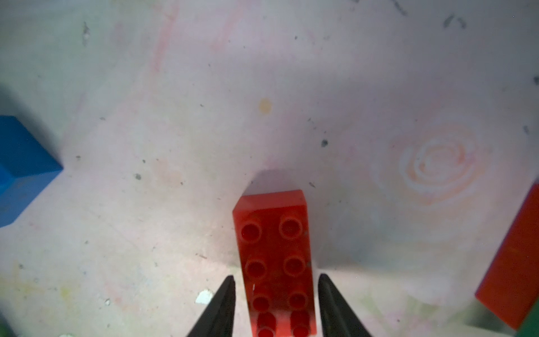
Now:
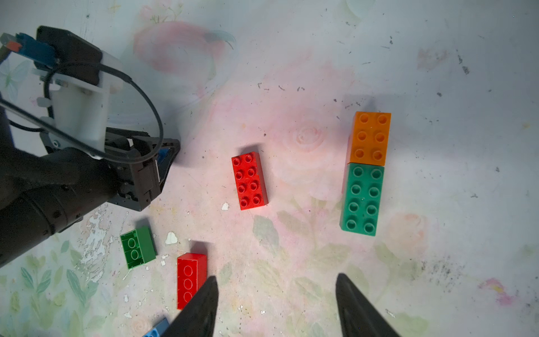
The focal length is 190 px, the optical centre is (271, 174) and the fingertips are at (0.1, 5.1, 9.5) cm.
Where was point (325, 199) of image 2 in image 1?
[436, 304]
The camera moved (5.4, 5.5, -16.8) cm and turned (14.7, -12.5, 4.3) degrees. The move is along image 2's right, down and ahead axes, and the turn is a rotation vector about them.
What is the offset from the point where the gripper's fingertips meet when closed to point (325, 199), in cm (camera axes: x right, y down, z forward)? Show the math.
Match in image 1: (436, 304)
Lens distortion: small
Without the rotation = (436, 304) rotated by (-14.7, 12.5, -4.3) degrees = (626, 437)
Parallax in x = 626 − 325 = 301 px
Pixels from centre = 626 − 271 = 355 px
Depth = (focal length × move right − pixels from centre × move ahead) ÷ parallax = (190 × 5.4 − 355 × (-16.8)) ÷ 301 = (1026 − (-5964)) ÷ 301 = 6990 ÷ 301 = 23.2 cm
Right of the camera ≈ 6.5 cm
Down from the camera ≈ 2.9 cm
Offset = (right, down, depth) − fingertips = (6.5, 2.9, 23.2) − (0.1, 5.1, 9.5) = (6.4, -2.2, 13.7) cm
Is that point where the fingertips would close? no
